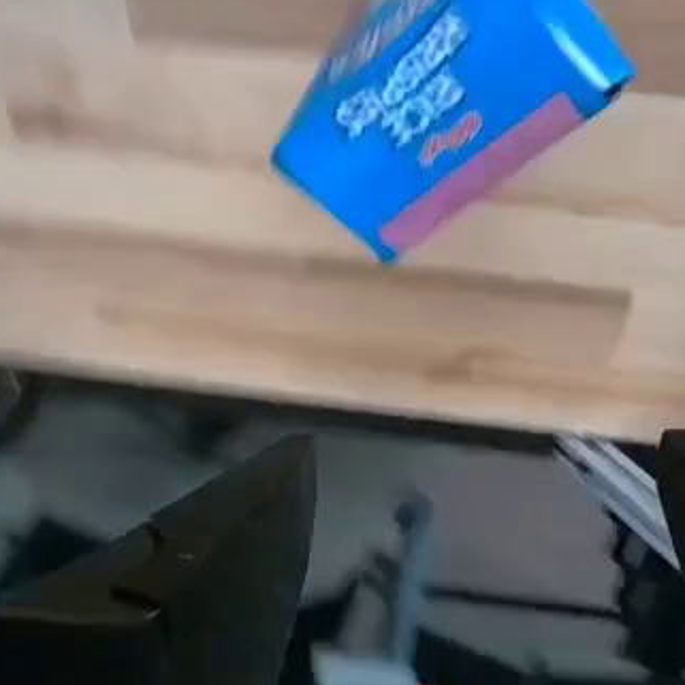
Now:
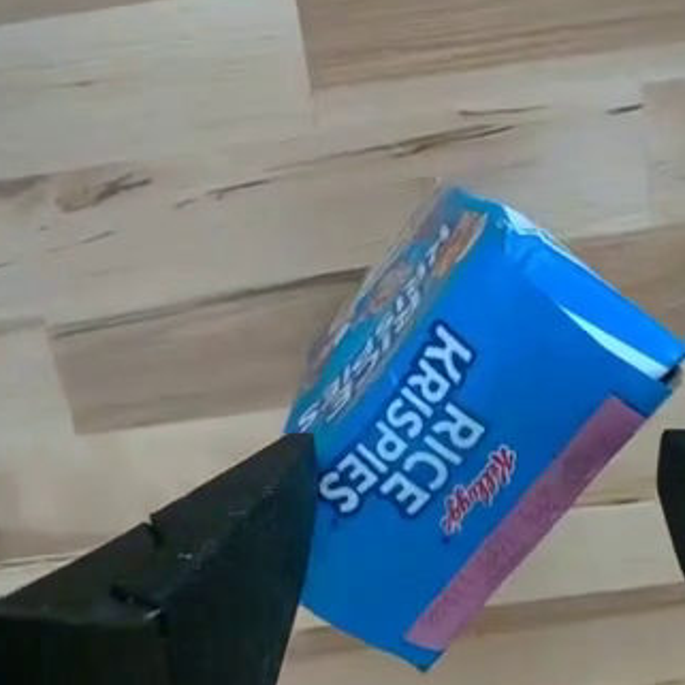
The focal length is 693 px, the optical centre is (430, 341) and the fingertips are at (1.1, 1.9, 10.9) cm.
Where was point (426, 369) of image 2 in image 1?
[430, 40]
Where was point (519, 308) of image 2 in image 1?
[513, 9]
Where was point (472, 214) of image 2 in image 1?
out of view
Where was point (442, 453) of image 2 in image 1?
[428, 108]
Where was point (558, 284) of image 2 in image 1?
out of view
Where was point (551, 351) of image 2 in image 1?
[526, 49]
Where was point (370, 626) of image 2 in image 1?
[351, 215]
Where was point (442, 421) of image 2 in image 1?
[433, 83]
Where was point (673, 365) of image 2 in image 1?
[616, 84]
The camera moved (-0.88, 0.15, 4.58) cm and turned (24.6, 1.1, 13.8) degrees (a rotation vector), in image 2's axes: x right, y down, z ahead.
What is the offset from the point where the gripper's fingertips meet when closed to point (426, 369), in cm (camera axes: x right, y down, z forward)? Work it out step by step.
Match in image 1: (430, 40)
Lens distortion: small
Corrected for the turn = (430, 40) rotated by (-24.6, -1.1, -13.8) degrees = (385, 361)
Shift in x = 385 - 426 = -41 px
Pixels from centre = 385 - 430 = -45 px
Depth = (focal length * move right - pixels from centre * move ahead) / shift = (693 * (-0.88) - (-45) * 4.58) / (-41) = (-609.84 - (-206.1)) / (-41) = -403.74 / (-41) = 9.8 cm
Right of the camera = (x - centre x) * depth / focal length = (426 - 430) * 9.8 / 693 = -0.1 cm
Down from the camera = (y - centre y) * depth / focal length = (369 - 341) * 9.8 / 693 = 0.4 cm
From the fingertips = (right, down, depth) - fingertips = (-0.1, 0.4, 9.8) - (1.1, 1.9, 10.9) = (-1.2, -1.5, -1.1) cm
If I closed now, would that point be between the fingertips? maybe
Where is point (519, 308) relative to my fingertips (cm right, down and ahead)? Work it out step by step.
Match in image 1: (513, 9)
Lens distortion: small
Corrected for the turn = (513, 9) rotated by (-24.6, -1.1, -13.8) degrees = (452, 319)
Shift in x = 452 - 519 = -67 px
Pixels from centre = 452 - 430 = 22 px
Depth = (focal length * move right - pixels from centre * move ahead) / shift = (693 * (-0.88) - 22 * 4.58) / (-67) = (-609.84 - 100.76) / (-67) = -710.6 / (-67) = 10.6 cm
Right of the camera = (x - centre x) * depth / focal length = (519 - 430) * 10.6 / 693 = 1.4 cm
Down from the camera = (y - centre y) * depth / focal length = (308 - 341) * 10.6 / 693 = -0.5 cm
From the fingertips = (right, down, depth) - fingertips = (1.4, -0.5, 10.6) - (1.1, 1.9, 10.9) = (0.3, -2.4, -0.3) cm
If I closed now, would that point be between the fingertips? no
